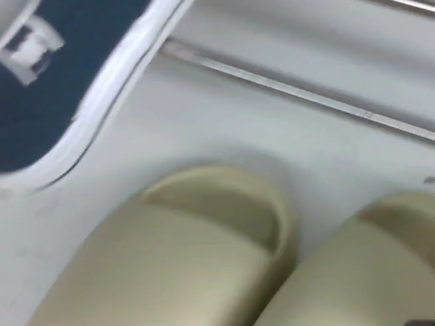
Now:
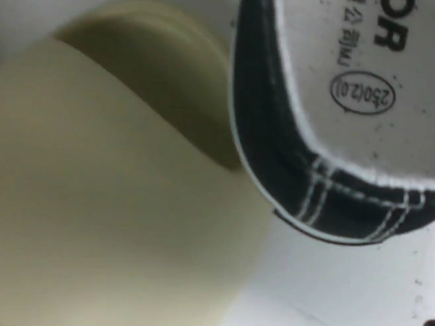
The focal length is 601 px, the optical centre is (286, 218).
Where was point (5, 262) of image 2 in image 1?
out of view
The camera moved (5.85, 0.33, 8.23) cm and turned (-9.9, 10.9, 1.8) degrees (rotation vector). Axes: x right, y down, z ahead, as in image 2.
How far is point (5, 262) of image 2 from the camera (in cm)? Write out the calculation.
Match in image 1: out of view, so can't triangulate
Estimated depth ≈ 16.8 cm
